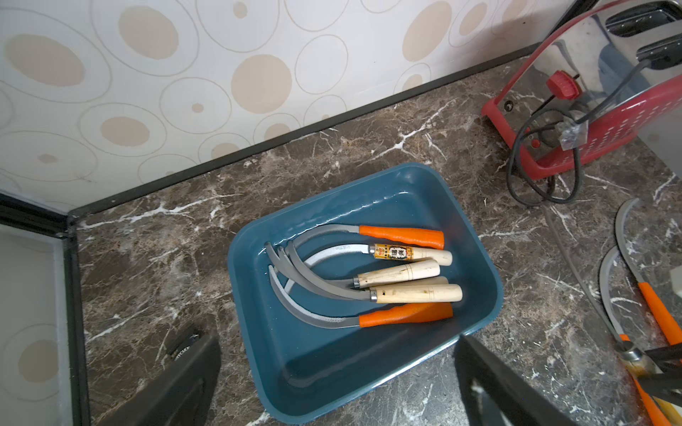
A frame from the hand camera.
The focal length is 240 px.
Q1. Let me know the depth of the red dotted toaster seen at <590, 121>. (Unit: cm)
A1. 34.1 centimetres

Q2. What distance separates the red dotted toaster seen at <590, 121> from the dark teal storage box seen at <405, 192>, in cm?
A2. 27.2 centimetres

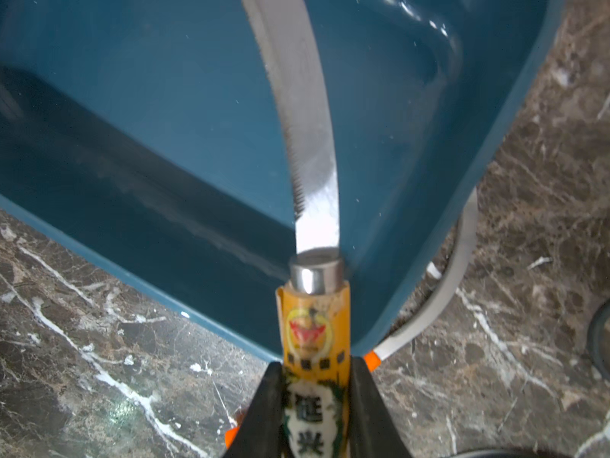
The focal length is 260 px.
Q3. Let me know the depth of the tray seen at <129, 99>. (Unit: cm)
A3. 20.8 centimetres

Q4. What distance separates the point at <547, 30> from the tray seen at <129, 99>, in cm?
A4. 26.8 centimetres

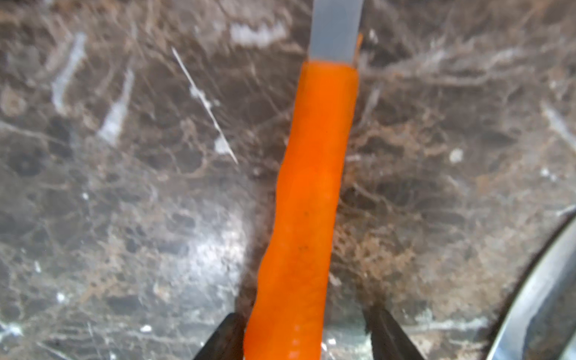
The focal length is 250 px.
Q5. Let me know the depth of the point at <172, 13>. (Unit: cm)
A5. 7.3 centimetres

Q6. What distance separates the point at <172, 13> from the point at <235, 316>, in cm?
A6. 9.1 centimetres

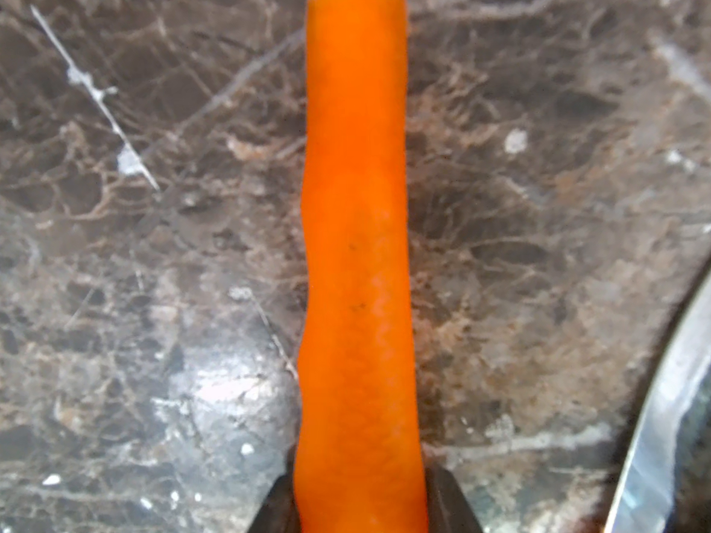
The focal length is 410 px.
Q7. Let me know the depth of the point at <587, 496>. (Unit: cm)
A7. 9.4 centimetres

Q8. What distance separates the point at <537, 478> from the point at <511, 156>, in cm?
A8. 6.9 centimetres

